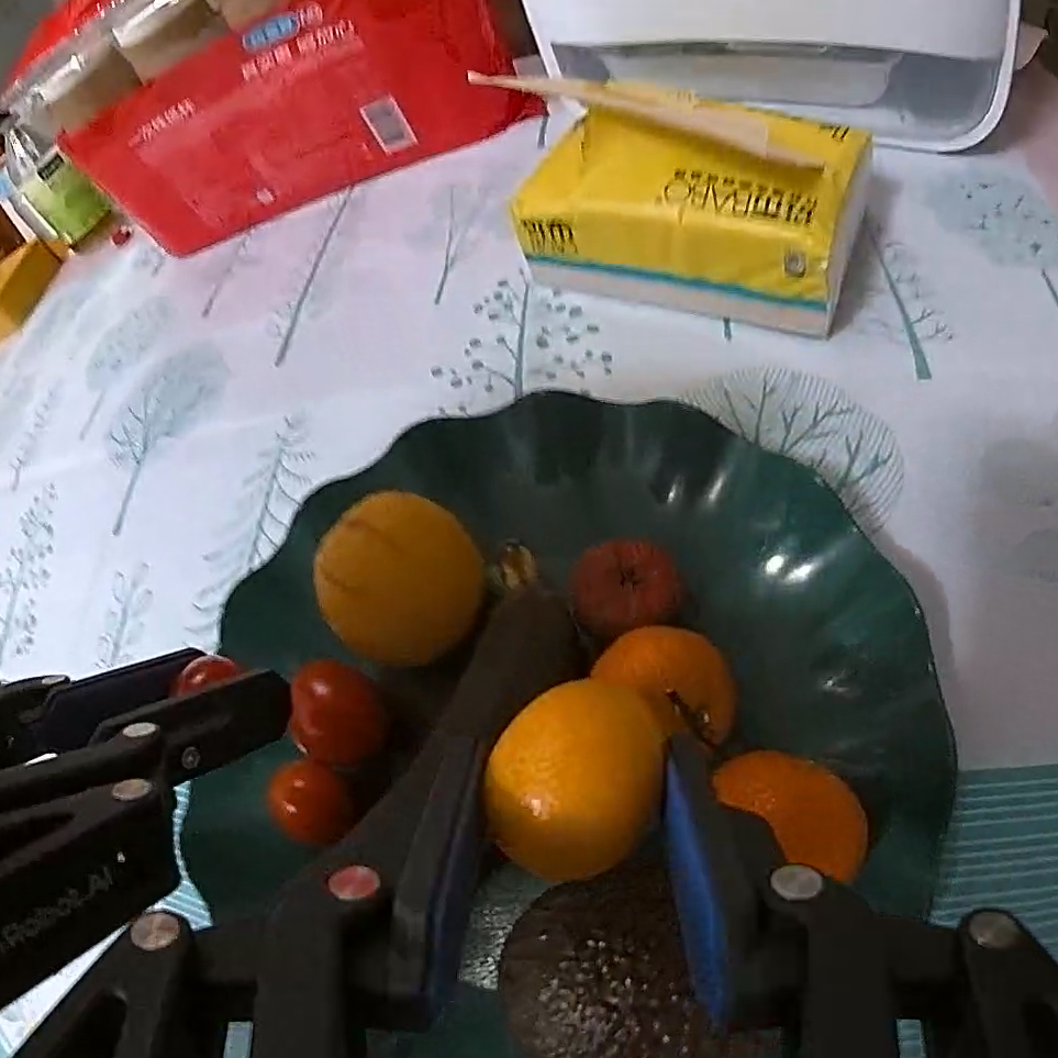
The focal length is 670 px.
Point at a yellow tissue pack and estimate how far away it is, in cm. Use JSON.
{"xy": [695, 210], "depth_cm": 21.1}
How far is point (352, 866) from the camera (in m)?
0.08
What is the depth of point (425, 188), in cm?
34.3
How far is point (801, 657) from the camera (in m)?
0.18
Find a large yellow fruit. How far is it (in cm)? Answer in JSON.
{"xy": [399, 578], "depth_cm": 17.9}
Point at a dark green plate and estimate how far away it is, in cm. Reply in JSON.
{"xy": [833, 529], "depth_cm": 18.1}
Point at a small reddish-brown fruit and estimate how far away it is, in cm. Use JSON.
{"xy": [626, 583], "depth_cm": 18.3}
